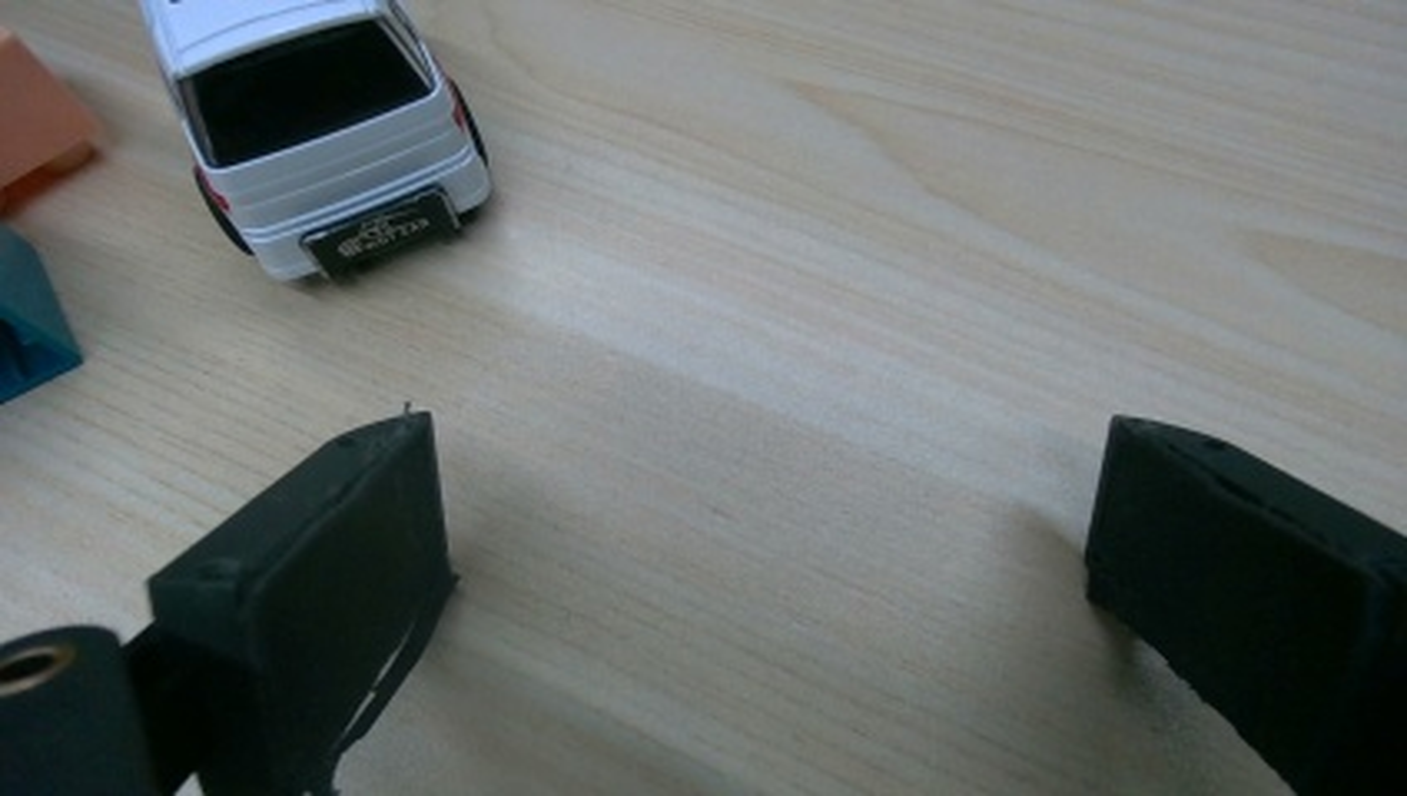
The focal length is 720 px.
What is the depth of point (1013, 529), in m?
0.100
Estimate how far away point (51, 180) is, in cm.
13.2
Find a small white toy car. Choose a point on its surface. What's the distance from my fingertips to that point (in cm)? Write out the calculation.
Where the fingertips would meet: pixel (759, 439), depth ≈ 11.2 cm
Small white toy car: pixel (333, 140), depth ≈ 10.3 cm
Ahead = object depth - fingertip depth = 10.3 - 11.2 = -0.9 cm
Right of the fingertips ≈ -6.2 cm
Down from the fingertips ≈ -4.3 cm
Straight-line distance = √(ahead² + right² + down²) = √((-0.9)² + (-6.2)² + (-4.3)²) = 7.6 cm
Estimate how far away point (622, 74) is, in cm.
14.5
